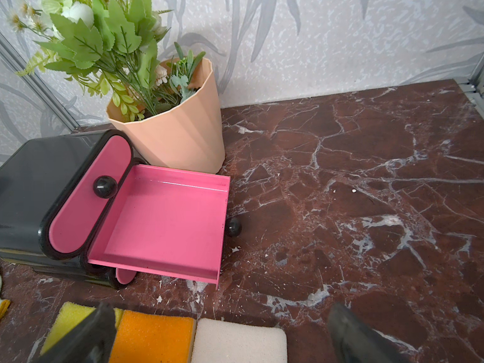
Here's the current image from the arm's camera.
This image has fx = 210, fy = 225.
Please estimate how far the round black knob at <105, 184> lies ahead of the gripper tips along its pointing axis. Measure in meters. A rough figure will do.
approx. 0.20 meters
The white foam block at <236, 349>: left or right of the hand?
right
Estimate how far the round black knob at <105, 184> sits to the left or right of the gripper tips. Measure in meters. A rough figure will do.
left: 0.16 meters
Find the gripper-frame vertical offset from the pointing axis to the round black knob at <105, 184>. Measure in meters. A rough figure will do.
down: 0.04 meters
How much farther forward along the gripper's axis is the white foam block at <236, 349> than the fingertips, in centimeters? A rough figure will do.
approx. 9 centimeters
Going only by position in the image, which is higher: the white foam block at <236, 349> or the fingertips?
the fingertips
